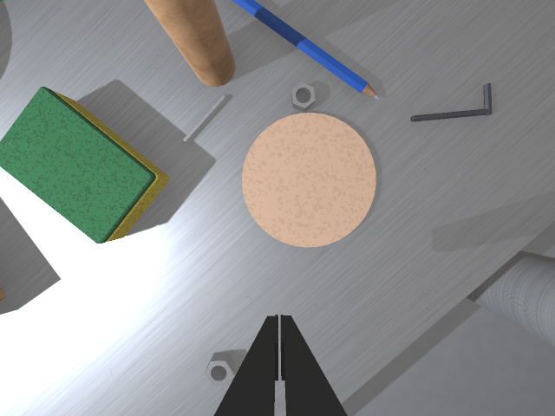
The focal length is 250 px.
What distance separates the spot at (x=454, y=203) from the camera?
approx. 188 mm
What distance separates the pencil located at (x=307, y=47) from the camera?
approx. 175 mm
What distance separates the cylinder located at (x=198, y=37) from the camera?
approx. 129 mm
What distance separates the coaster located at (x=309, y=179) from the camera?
approx. 184 mm
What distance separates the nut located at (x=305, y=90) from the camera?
approx. 181 mm
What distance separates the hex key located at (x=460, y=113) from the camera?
approx. 181 mm
